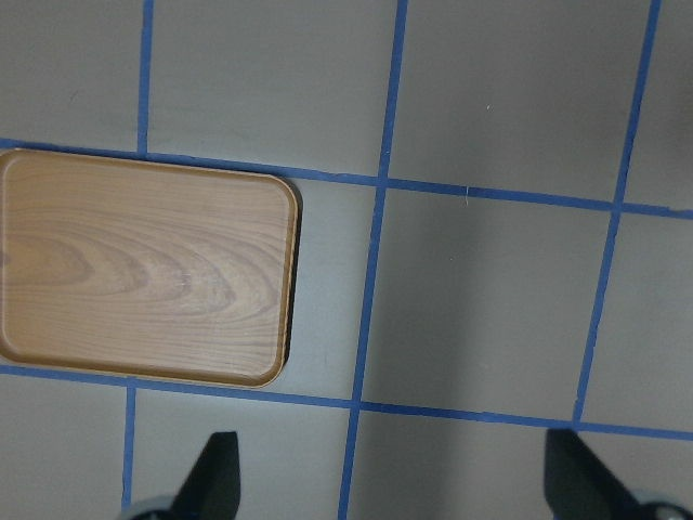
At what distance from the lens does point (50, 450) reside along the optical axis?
0.549 m

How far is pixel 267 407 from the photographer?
21.36 inches

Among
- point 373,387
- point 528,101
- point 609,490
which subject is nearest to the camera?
point 609,490

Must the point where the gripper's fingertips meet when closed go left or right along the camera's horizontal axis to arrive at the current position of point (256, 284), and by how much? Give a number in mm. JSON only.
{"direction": "left", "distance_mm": 111}

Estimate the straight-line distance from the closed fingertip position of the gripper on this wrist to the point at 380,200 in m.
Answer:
0.369

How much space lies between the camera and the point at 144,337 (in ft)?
1.733

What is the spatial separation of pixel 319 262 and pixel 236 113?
0.171m

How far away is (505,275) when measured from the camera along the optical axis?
1.712 ft

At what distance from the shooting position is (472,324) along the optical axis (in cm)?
52.9

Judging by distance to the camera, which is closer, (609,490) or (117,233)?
(609,490)

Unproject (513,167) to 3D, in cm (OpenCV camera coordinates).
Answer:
(16.4, -9.2, 50.5)

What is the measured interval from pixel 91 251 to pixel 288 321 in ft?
0.703

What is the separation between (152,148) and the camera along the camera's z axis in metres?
0.501

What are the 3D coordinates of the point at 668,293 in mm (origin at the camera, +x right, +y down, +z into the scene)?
(334, 36, 525)

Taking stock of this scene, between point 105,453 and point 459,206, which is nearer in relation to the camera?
point 459,206

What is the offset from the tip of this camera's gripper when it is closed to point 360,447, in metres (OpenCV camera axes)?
(-0.002, 0.149, 0.390)

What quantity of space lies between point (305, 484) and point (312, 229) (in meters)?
0.285

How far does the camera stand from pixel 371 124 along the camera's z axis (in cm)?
49.8

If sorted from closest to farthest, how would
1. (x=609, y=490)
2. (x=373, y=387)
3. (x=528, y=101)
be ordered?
(x=609, y=490)
(x=528, y=101)
(x=373, y=387)

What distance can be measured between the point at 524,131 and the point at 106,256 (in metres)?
0.443

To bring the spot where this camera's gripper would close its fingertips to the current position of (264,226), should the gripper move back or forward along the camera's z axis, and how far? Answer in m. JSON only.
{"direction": "forward", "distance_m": 0.351}

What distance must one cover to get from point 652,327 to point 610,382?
74 mm

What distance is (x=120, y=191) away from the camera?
50.6 cm

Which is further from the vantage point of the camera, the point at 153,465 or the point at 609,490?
the point at 153,465

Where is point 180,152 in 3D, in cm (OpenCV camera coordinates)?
(-17.1, -10.7, 50.2)

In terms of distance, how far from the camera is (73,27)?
1.586 feet

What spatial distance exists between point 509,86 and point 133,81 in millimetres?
370
